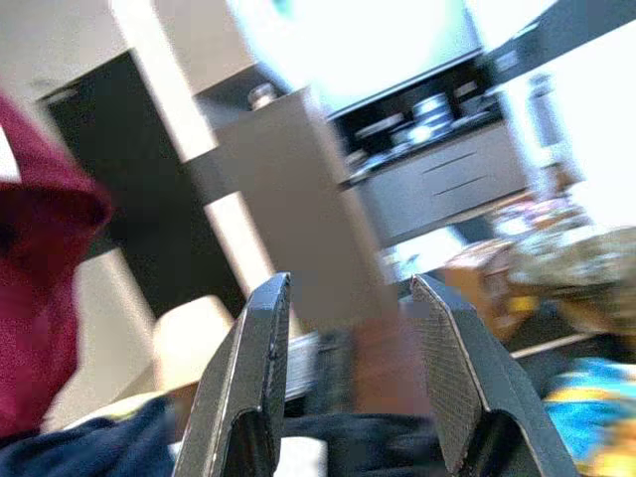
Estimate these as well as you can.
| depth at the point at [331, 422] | 29 cm |
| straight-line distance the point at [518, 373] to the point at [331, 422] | 25 cm |
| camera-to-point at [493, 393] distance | 7 cm |
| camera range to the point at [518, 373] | 8 cm |
